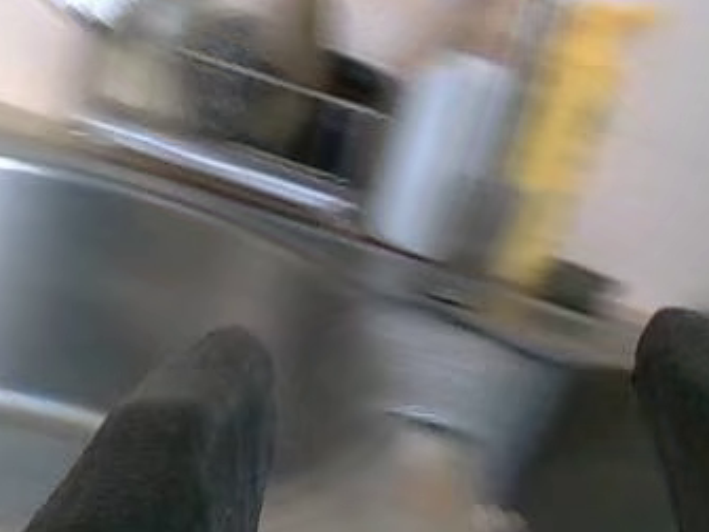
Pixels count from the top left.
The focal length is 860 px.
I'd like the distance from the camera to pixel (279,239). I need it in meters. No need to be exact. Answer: Pixel (279,239) sits about 0.54m away.
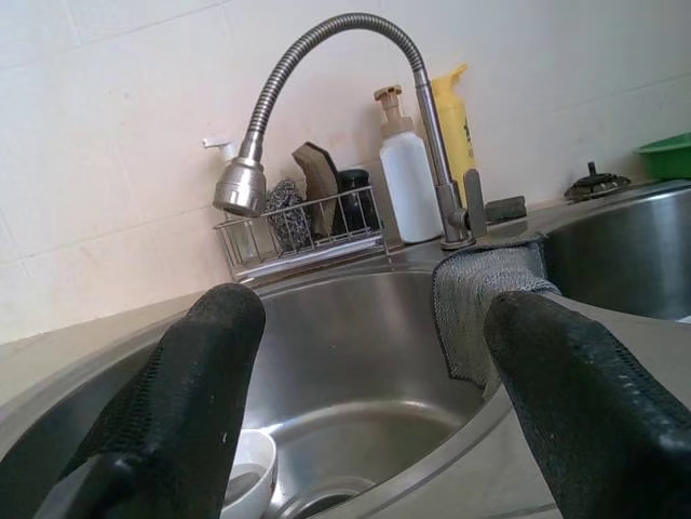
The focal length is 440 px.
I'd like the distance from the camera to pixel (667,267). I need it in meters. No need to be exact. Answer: Pixel (667,267) sits about 0.47m away.
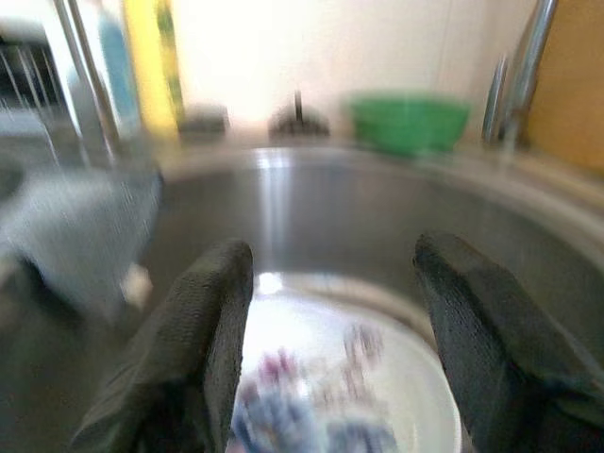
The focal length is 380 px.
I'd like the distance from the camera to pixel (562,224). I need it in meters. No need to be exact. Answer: Pixel (562,224) sits about 0.29m away.
